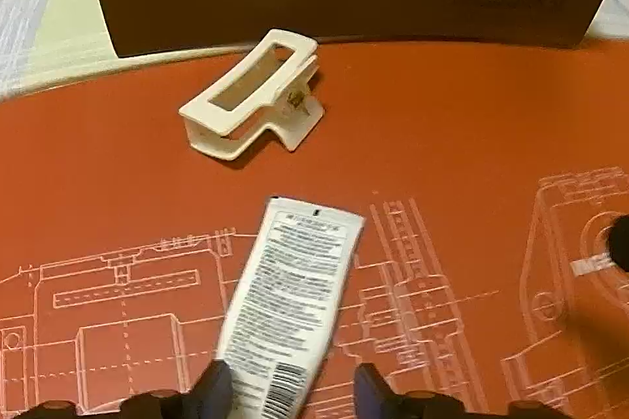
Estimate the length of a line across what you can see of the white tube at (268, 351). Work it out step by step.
Real span ≈ 4.2 cm
Opposite edges: (220, 336), (321, 369)
Span in the image = √((321 − 220)² + (369 − 336)²) = 106 px
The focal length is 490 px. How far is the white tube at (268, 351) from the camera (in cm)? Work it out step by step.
Depth = focal length × real span / span in the image = 490 × 4.2 / 106 = 19.4 cm
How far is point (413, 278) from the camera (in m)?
0.221
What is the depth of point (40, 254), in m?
0.220
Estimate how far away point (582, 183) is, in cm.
25.2
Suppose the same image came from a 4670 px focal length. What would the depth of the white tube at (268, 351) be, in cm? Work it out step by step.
Depth = focal length × real span / span in the image = 4670 × 4.2 / 106 = 185.0 cm
